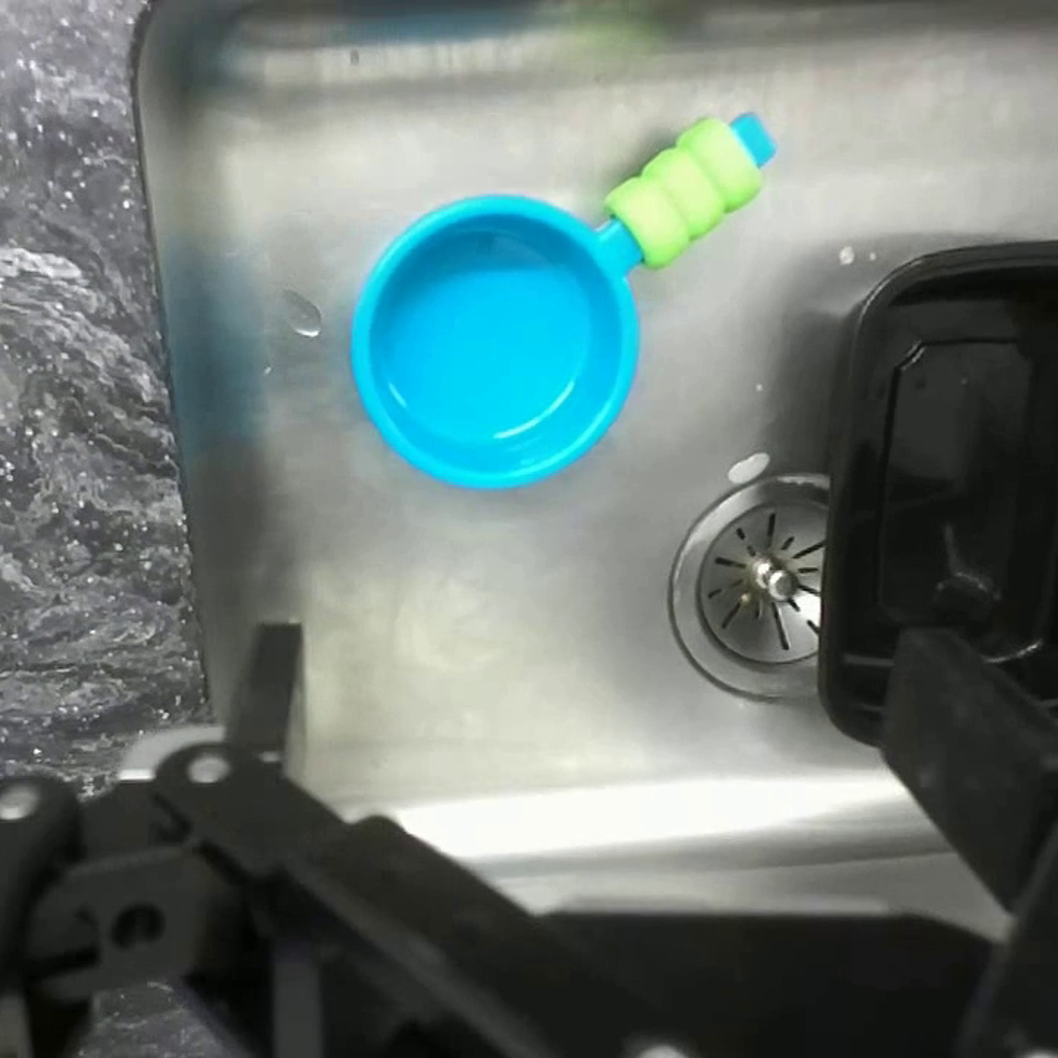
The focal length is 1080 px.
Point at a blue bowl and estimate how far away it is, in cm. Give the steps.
Position in the image: (494, 318)
Edge pixels: (490, 487), (498, 196)
Size in pixels = sqrt((498 - 490)^2 + (487 - 196)^2) = 291 px
Actual size ≈ 11.7 cm
Depth = focal length * actual size / size in pixels = 1080 * 11.7 / 291 = 43.4 cm
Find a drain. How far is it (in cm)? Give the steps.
Position in the image: (748, 567)
Edge pixels: (741, 692), (752, 485)
Size in pixels = sqrt((752 - 741)^2 + (692 - 485)^2) = 207 px
Actual size ≈ 10.6 cm
Depth = focal length * actual size / size in pixels = 1080 * 10.6 / 207 = 55.3 cm
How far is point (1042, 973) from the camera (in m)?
0.08
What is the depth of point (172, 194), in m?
0.39
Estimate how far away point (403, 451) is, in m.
0.45
